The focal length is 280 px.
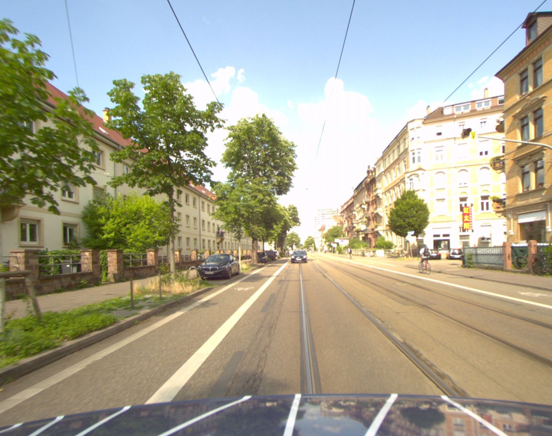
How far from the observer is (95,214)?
1989 centimetres

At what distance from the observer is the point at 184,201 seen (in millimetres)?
38655

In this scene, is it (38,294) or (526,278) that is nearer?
(38,294)

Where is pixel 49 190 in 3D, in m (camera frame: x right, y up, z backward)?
(-3.98, 0.45, -5.51)

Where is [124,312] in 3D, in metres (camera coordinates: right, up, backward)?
(-4.19, -2.67, -8.08)

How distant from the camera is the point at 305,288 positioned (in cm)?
1231

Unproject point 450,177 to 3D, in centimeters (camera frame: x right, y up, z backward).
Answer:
(2464, 562, -3890)

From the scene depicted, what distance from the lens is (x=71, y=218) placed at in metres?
19.9

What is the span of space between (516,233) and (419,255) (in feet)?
67.9

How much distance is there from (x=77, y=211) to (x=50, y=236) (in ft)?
9.05

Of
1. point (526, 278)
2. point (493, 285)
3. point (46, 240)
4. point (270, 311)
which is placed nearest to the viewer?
point (270, 311)

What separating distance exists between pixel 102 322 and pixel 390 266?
24066mm

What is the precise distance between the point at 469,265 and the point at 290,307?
15.5 m

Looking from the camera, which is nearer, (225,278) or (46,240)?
(225,278)

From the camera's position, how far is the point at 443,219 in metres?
38.7

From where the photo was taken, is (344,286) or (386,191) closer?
(344,286)

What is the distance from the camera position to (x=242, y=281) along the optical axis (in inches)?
630

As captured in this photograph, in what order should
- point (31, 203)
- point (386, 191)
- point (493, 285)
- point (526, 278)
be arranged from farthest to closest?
point (386, 191) → point (526, 278) → point (493, 285) → point (31, 203)

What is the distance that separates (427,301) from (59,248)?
20.9 metres

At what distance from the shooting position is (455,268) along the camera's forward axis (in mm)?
19636

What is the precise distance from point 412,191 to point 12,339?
38398mm

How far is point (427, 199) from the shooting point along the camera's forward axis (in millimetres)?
39980

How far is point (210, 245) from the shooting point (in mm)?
48500
